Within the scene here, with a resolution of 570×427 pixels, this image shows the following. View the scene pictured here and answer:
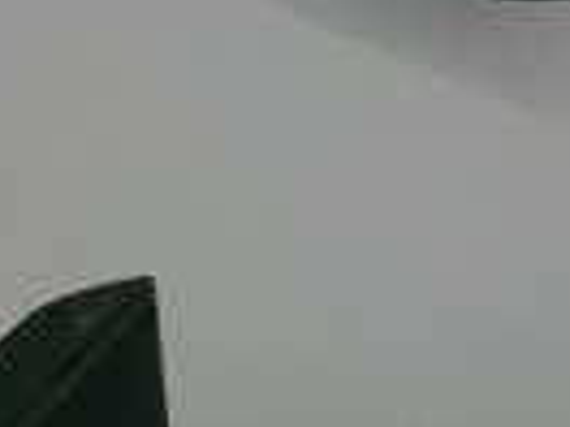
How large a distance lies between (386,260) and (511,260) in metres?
0.03

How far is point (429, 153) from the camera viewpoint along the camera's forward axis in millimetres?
239

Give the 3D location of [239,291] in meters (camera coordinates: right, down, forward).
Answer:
(-0.009, 0.017, 0.209)

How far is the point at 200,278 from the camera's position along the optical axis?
0.702 ft

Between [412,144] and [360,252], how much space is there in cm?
4.2

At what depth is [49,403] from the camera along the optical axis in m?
0.07

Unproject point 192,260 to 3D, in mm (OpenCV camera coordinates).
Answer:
(-20, 11, 218)

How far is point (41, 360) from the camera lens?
80 mm

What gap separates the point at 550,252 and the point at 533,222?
0.01 metres

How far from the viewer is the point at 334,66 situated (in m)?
0.27

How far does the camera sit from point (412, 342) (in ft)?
0.63

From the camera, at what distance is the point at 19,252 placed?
0.23m

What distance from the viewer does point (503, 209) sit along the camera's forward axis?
0.22 meters

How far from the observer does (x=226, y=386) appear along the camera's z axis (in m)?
0.19

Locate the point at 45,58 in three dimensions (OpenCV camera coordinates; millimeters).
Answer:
(-67, -44, 288)

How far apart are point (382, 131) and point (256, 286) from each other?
6.2 centimetres
